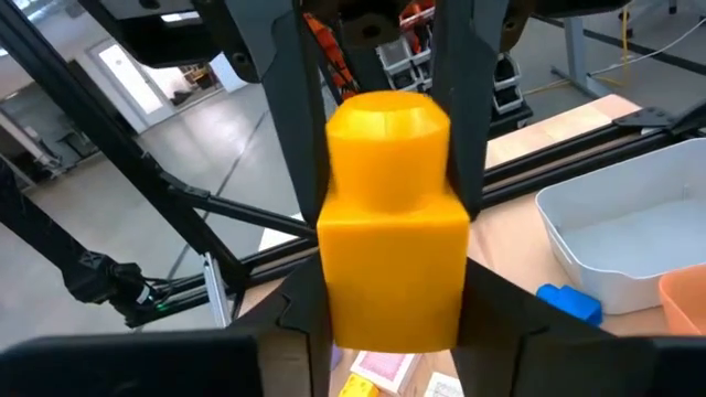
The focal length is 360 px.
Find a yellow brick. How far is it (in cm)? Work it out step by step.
Position in the image: (388, 221)
Opposite edges: (319, 216), (469, 228)
Size in pixels = √((469 − 319)² + (228 − 216)²) = 150 px
Actual size ≈ 3.2 cm
Distance from the camera = focal length × actual size ÷ size in pixels = 360 × 3.2 ÷ 150 = 7.7 cm
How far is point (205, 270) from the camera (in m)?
0.601
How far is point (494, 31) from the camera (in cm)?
8.7
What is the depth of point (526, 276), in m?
0.441
